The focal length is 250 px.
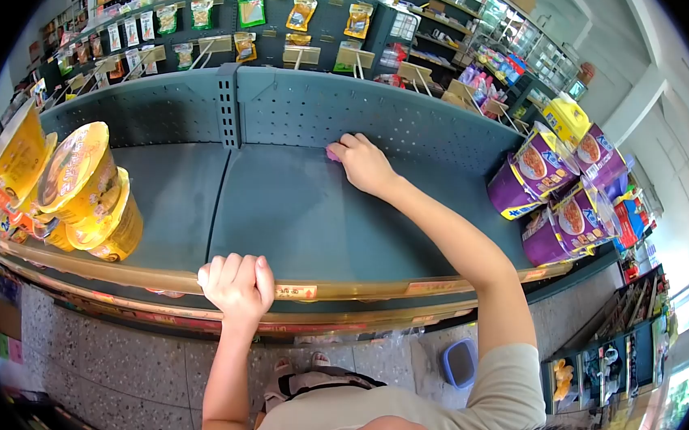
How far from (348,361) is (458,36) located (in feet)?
14.11

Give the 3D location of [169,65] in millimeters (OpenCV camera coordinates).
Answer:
(-1283, -1123, 1241)

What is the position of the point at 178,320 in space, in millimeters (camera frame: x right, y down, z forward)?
(-553, 339, 637)

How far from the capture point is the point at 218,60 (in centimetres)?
150.9

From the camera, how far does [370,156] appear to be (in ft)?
1.28

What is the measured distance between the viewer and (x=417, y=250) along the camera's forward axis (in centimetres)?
39.8

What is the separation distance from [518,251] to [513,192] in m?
0.14

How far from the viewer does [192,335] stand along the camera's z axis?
3.712 feet

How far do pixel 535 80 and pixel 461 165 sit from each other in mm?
1833

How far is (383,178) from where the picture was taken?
0.38 meters

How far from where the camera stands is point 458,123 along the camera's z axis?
42.7 cm

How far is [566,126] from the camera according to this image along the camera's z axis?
1.821 feet

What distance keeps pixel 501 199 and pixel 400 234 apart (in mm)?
287

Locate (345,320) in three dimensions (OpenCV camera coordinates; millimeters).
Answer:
(2, 340, 754)

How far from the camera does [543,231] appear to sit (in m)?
0.41

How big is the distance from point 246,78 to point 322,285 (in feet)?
1.08

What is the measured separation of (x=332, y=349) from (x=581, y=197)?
1403 millimetres

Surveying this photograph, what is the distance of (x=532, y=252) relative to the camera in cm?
44.8
